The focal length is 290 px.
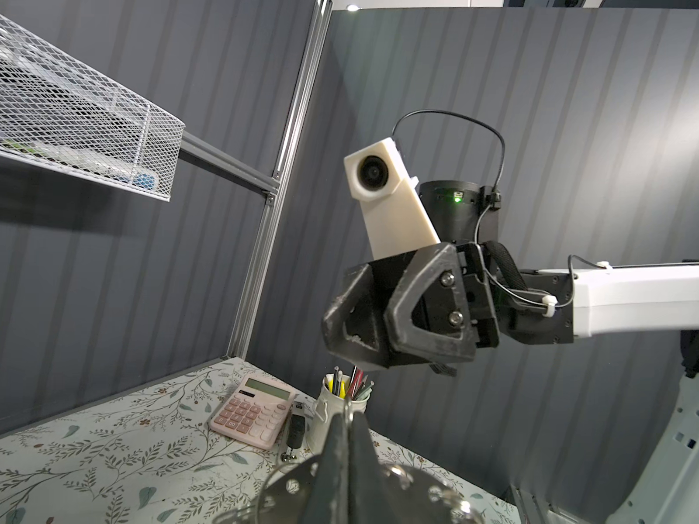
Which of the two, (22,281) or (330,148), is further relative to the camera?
(330,148)

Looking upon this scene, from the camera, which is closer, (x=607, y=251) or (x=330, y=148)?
(x=607, y=251)

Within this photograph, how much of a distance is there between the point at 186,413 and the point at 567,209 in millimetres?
832

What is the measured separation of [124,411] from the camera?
0.498 meters

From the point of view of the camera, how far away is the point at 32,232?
15.37 inches

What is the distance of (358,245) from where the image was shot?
0.752 meters

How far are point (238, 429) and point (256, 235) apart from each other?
459 millimetres

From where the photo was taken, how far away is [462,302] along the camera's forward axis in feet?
0.592

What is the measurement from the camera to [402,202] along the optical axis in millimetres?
199

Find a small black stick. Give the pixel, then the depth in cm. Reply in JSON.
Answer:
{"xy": [296, 424], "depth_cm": 50.9}

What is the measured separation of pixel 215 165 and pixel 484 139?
0.594m

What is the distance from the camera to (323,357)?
771 mm

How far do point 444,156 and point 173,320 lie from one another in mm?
699

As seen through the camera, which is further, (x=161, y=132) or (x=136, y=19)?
(x=136, y=19)

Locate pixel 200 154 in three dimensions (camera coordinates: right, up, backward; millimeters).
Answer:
(-289, 193, -566)

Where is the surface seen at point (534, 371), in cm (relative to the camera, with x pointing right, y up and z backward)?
(38.5, -21.3, -61.6)

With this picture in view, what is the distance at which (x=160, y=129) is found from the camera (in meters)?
0.396

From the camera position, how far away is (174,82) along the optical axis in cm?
50.9

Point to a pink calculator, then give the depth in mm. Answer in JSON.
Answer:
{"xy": [251, 411], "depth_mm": 565}
